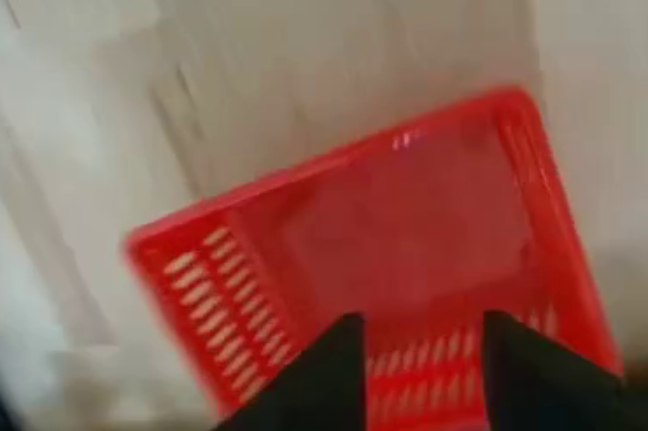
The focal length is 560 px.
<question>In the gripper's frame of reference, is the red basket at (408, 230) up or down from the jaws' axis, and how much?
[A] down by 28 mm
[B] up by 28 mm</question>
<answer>[A] down by 28 mm</answer>
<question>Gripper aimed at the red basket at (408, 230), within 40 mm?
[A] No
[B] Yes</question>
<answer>[B] Yes</answer>
